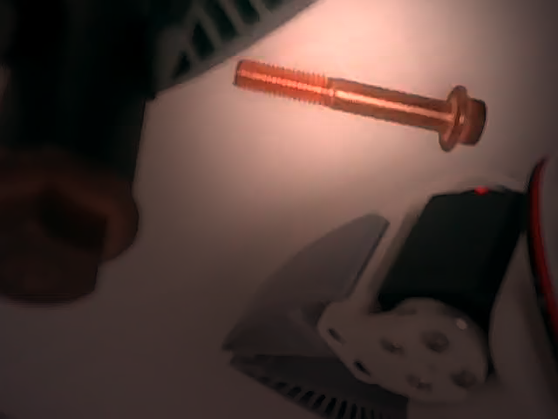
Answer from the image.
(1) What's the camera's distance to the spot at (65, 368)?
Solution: I'd estimate 22.6 centimeters.
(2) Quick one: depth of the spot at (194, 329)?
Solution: About 25.0 centimeters.
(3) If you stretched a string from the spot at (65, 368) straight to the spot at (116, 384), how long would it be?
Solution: They're about 3.1 centimeters apart.
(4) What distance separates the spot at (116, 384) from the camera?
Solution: About 22.3 centimeters from the camera.
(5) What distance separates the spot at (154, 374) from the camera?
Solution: The camera is 22.9 centimeters from the spot at (154, 374).
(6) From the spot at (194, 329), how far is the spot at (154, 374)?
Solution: That's roughly 3.4 centimeters.
